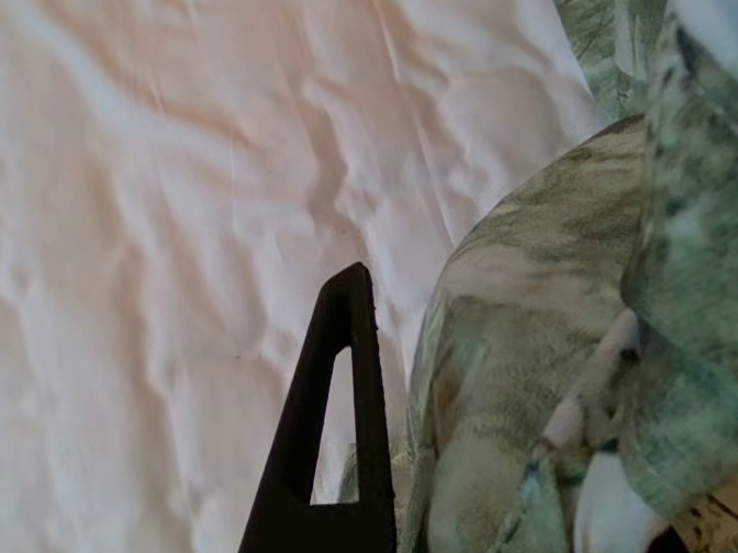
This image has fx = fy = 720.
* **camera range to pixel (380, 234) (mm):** 398
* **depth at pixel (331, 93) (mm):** 412
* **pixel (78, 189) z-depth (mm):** 394
